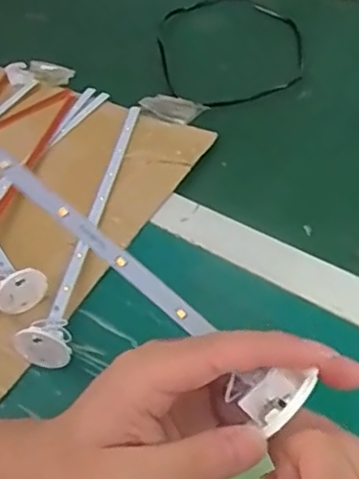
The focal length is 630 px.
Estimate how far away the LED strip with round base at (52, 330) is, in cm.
51.2
